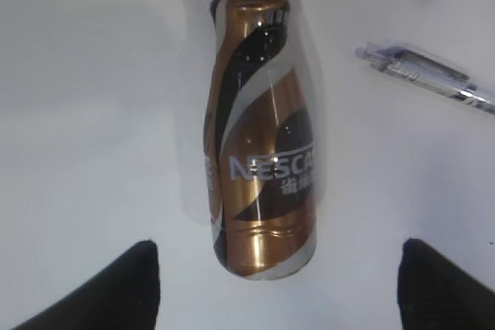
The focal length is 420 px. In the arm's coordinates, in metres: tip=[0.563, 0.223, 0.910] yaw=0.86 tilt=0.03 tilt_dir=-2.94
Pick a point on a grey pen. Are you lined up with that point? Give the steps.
Grey pen: at (408, 65)
Where the gripper would land: (282, 170)
Gap right in the picture ≈ 0.066 m
Gap up in the picture ≈ 0.043 m
Picture right, in the arm's axes = (cos(yaw), sin(yaw)) = (cos(0.86), sin(0.86)) = (0.652, 0.758)
Picture up, in the arm's axes = (-sin(yaw), cos(yaw)) = (-0.758, 0.652)
Move = gap right × picture right + gap up × picture up = 0.066 × (0.652, 0.758) + 0.043 × (-0.758, 0.652) = (0.010, 0.078) m
New position = tip + move = (0.563, 0.223) + (0.010, 0.078) = (0.573, 0.301) m
Distance to move = √(0.010² + 0.078²) = 0.079 m
Lined up (within 0.02 m)? 0.079 ≥ 0.02, so no
